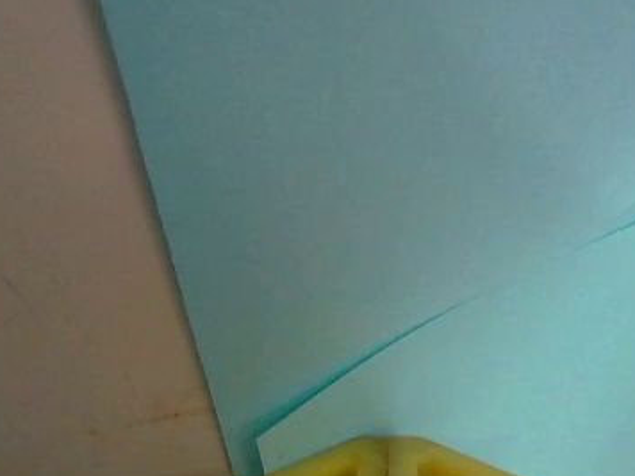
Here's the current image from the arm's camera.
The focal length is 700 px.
The estimated depth of the point at <393, 123> from the camera is 7.8 cm.
The camera is separated from the paper at <428, 107> by 8.0 cm.
Looking through the camera, the point at <625, 268> is about 10.4 cm away.
The camera sees the point at <437, 323> at a depth of 9.1 cm.
The distance from the camera to the point at <634, 343> is 11.1 cm.
